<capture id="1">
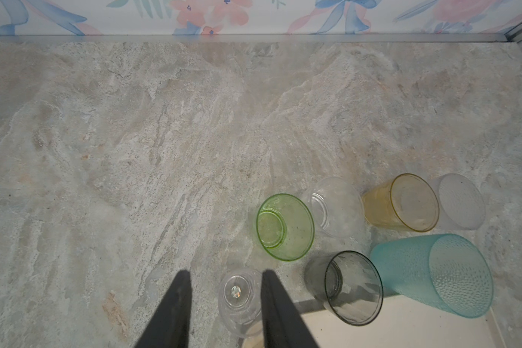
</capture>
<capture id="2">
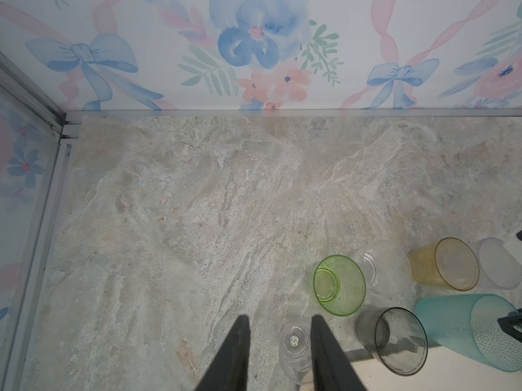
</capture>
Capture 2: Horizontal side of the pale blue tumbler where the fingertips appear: left
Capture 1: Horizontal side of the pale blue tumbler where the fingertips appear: left
